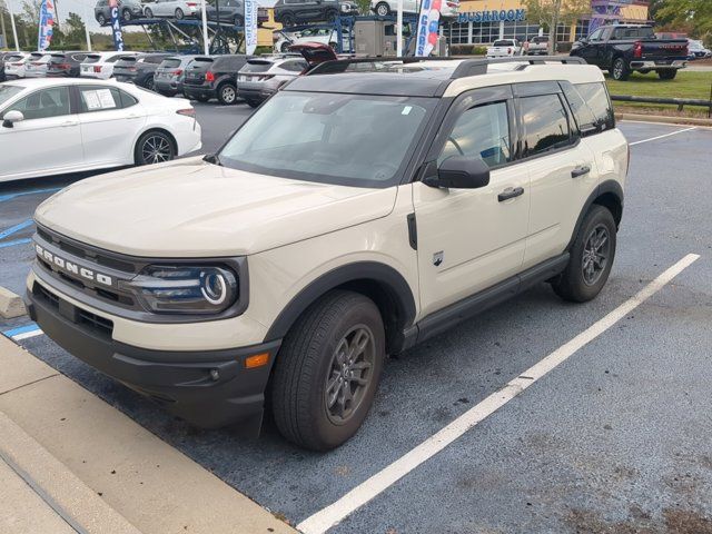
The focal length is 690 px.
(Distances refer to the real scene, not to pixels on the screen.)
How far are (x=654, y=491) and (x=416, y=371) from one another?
1.58 m

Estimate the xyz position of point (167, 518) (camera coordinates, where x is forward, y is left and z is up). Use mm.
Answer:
(2875, 785, -1049)

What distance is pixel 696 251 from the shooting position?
679 centimetres

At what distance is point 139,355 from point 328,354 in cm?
82

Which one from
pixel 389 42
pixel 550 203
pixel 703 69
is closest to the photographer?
pixel 550 203

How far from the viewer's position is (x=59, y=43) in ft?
232

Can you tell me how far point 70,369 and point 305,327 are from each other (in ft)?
6.19

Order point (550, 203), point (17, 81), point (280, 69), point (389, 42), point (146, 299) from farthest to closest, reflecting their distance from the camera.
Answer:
point (389, 42) → point (280, 69) → point (17, 81) → point (550, 203) → point (146, 299)

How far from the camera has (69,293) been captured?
3.21m

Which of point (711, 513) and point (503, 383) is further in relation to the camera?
point (503, 383)

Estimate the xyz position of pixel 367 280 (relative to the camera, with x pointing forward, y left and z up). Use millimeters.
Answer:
(3447, -58, -69)

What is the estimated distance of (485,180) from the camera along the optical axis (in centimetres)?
356

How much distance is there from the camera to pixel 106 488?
10.1ft

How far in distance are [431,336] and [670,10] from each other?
24272 mm

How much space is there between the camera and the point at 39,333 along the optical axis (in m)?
4.70

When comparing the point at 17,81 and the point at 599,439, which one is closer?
the point at 599,439

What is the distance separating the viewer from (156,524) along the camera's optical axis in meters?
2.85

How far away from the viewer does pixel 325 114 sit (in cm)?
419

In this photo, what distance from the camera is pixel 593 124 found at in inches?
210

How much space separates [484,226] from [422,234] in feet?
1.95

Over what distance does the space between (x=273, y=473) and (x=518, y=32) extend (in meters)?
64.4

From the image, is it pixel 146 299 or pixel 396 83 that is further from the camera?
pixel 396 83

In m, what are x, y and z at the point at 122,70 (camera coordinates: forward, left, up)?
(25.45, 8.59, 7.24)
